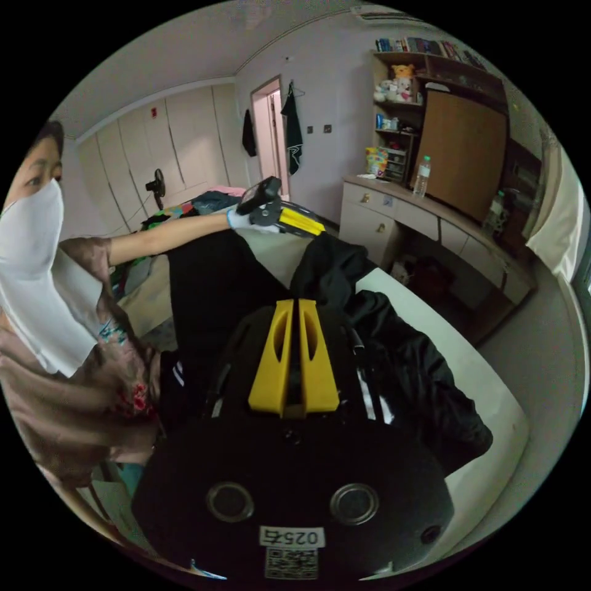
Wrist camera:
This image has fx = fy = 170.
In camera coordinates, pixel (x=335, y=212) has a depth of 2010 millimetres.
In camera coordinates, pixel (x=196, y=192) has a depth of 2699 millimetres.
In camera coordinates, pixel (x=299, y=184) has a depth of 2226 millimetres.
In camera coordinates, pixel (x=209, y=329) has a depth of 319 millimetres.
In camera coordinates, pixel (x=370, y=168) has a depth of 1084 millimetres.
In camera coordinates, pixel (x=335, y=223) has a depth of 2115 millimetres.
